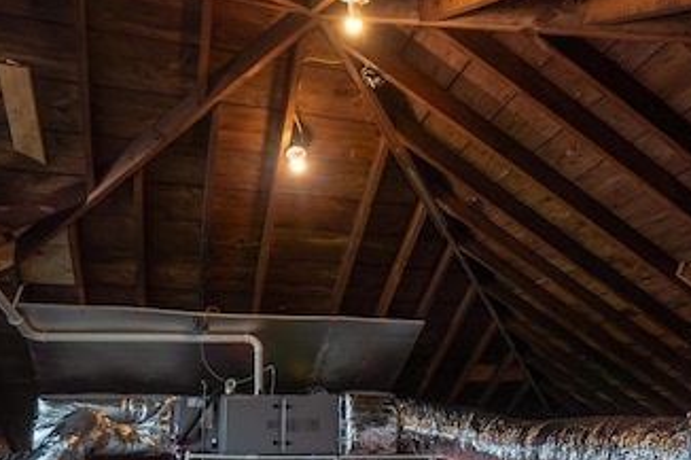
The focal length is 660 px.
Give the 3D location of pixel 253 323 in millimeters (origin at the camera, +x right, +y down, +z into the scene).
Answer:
(-699, 739, 5236)

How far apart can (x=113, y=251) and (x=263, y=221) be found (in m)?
1.08

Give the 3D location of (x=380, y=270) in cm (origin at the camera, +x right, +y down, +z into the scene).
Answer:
(29, 34, 539)

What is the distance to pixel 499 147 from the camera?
3.57m

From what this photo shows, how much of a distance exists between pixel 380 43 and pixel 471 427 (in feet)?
10.8

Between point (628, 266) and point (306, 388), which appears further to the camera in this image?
point (306, 388)

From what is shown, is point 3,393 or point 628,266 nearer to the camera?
point 628,266

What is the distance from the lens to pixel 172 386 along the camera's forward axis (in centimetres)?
575

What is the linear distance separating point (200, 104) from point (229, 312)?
2.33 metres

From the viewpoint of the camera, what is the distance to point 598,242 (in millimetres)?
4029

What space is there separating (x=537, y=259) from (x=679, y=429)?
150 cm

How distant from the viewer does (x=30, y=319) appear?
16.2ft

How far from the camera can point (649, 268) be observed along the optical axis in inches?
147

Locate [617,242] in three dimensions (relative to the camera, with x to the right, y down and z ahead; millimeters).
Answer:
(1568, 73, 3674)

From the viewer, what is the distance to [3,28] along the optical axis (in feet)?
11.0

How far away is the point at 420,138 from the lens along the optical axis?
3.98 meters

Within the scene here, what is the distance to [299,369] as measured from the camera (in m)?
5.79

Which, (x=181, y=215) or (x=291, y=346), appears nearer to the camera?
(x=181, y=215)

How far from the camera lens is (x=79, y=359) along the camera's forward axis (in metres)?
5.31

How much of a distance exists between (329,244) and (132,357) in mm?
1815

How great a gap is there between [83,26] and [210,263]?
2169 millimetres
